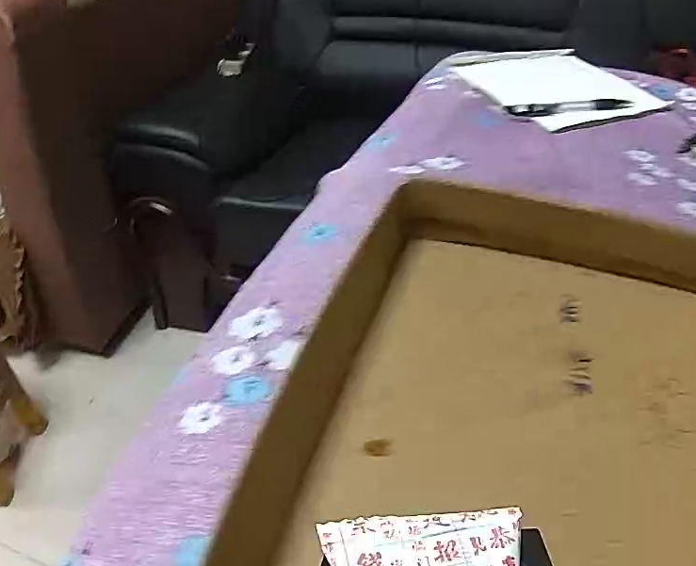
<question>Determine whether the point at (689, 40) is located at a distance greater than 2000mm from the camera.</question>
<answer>No</answer>
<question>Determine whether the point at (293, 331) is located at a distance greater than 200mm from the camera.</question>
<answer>Yes</answer>
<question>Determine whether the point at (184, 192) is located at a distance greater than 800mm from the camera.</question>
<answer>Yes</answer>
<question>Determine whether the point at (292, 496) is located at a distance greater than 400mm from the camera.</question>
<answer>No</answer>
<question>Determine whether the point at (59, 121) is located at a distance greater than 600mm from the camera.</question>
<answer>Yes</answer>
